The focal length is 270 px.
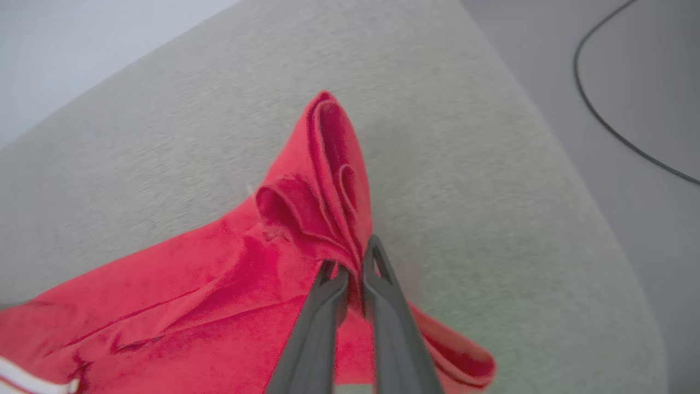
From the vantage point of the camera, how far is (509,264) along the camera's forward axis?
173mm

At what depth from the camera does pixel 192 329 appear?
177 millimetres

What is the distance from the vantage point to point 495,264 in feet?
0.567

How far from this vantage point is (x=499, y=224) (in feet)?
0.585

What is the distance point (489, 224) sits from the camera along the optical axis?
0.179 metres

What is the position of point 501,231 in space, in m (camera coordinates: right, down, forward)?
(0.100, 0.022, 0.177)

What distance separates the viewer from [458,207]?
0.600 feet

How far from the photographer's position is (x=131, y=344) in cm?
18.0

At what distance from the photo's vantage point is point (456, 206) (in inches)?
7.20

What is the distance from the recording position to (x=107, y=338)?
0.179 metres
